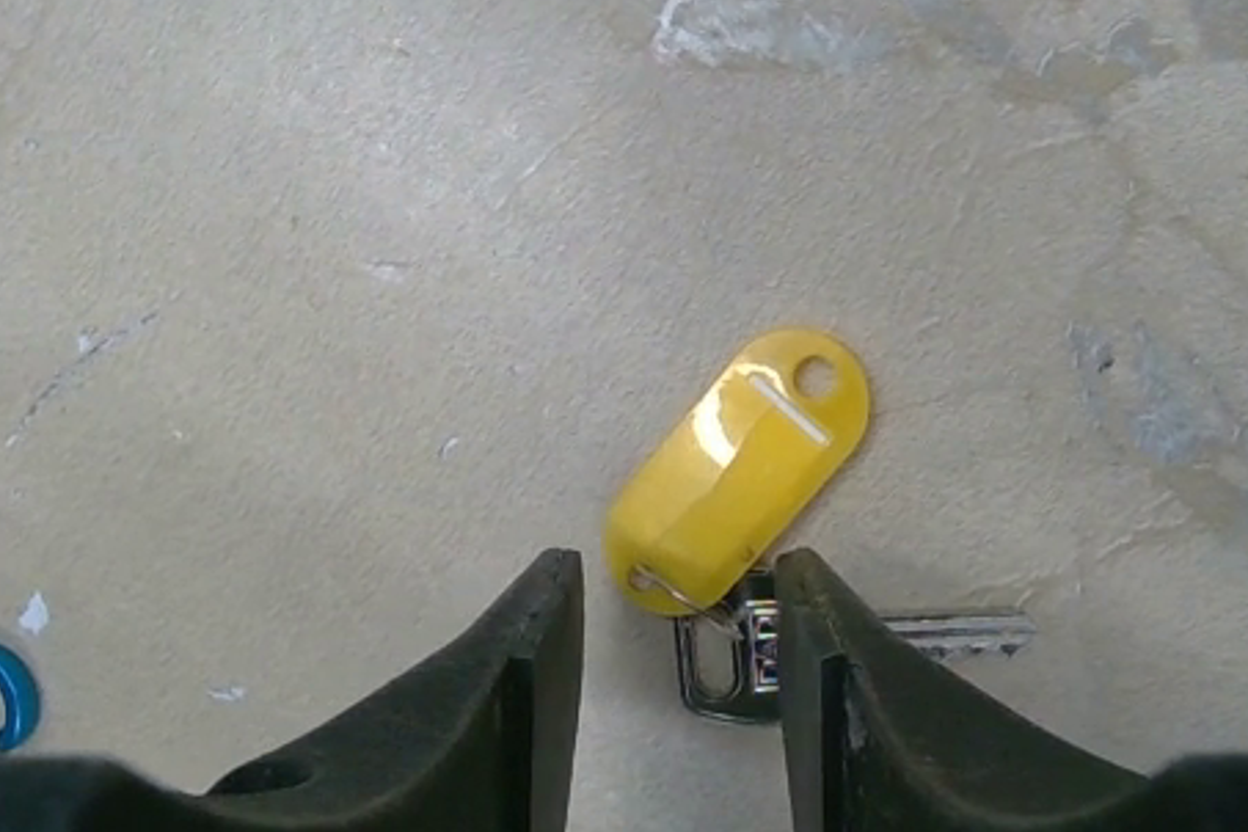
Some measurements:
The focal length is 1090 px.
[request] Any idea how wide the yellow-tagged key is, in m? Return JSON.
[reply] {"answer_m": 0.022}
[request] what depth is the yellow-tagged key at
[m] Return JSON.
[reply] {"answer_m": 0.158}
[request] How long does the yellow-tagged key measure from end to end, in m? Return JSON.
[reply] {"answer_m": 0.049}
